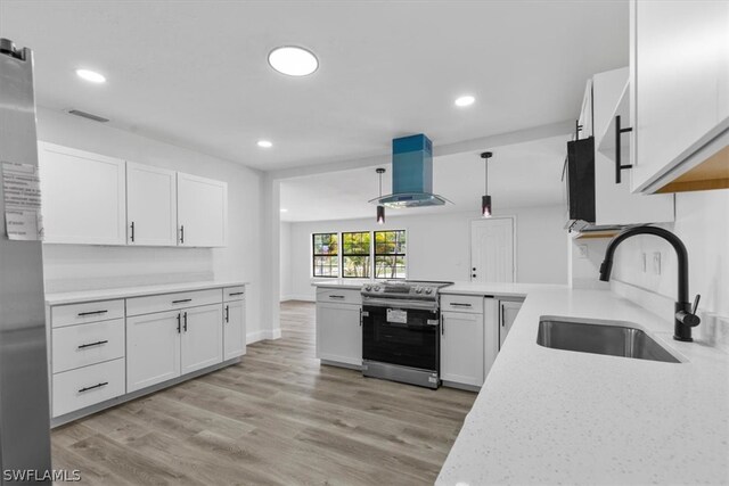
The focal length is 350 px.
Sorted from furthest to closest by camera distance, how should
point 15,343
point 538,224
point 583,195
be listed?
1. point 538,224
2. point 583,195
3. point 15,343

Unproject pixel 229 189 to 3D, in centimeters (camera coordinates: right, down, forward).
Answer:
(-170, -67, 438)

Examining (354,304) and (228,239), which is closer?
(354,304)

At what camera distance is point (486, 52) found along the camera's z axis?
2059mm

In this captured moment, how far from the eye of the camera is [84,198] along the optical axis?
277 cm

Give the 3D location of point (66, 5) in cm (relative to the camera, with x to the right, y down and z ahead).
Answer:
(-143, -114, 166)

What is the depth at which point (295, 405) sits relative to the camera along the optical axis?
271 centimetres

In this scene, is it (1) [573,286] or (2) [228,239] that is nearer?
(1) [573,286]

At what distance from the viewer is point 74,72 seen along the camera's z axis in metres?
2.26

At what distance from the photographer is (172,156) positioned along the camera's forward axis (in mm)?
3732

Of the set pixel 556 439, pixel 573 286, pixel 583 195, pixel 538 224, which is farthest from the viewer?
pixel 538 224

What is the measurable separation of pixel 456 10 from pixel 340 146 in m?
2.19

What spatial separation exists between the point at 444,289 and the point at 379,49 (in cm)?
201

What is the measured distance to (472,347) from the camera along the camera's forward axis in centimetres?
298

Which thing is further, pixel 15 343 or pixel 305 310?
pixel 305 310

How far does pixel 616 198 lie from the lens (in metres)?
1.64

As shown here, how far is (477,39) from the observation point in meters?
1.93

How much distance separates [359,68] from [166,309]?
2.54 m

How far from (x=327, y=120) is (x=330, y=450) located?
99.4 inches

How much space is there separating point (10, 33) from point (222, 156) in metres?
2.33

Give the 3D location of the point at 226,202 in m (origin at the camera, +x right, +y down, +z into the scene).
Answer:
(-1.59, -0.47, 4.00)

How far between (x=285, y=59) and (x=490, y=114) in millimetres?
1752

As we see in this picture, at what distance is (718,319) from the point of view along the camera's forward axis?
1072mm
